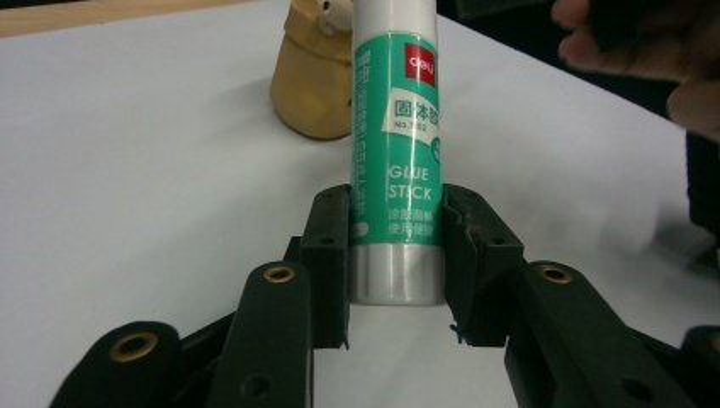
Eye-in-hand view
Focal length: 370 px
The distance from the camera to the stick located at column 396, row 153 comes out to 3.2 in.
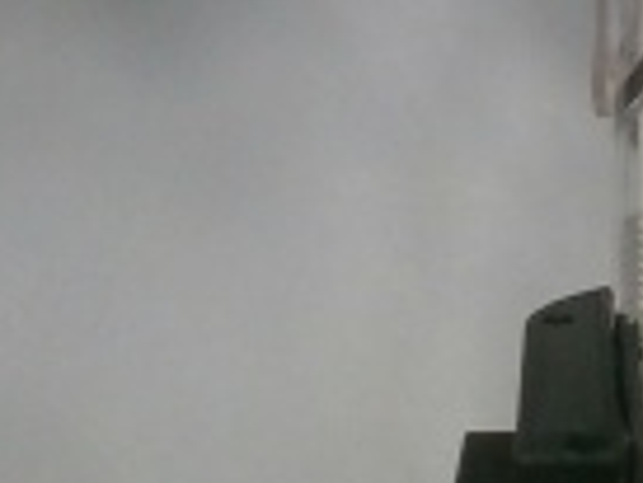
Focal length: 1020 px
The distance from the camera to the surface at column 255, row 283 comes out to 8.2 in.
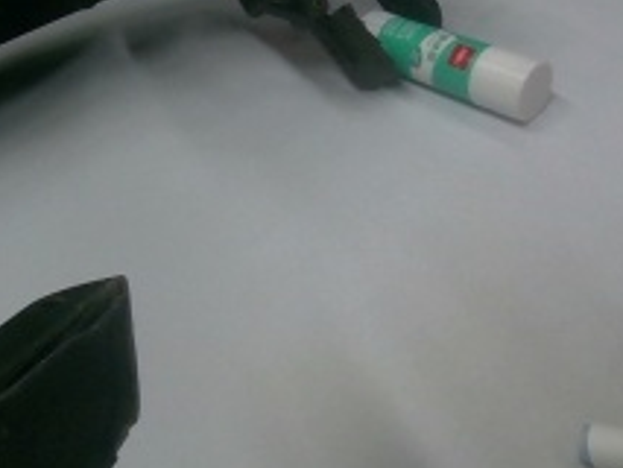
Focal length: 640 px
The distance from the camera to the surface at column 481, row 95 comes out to 10.5 in.
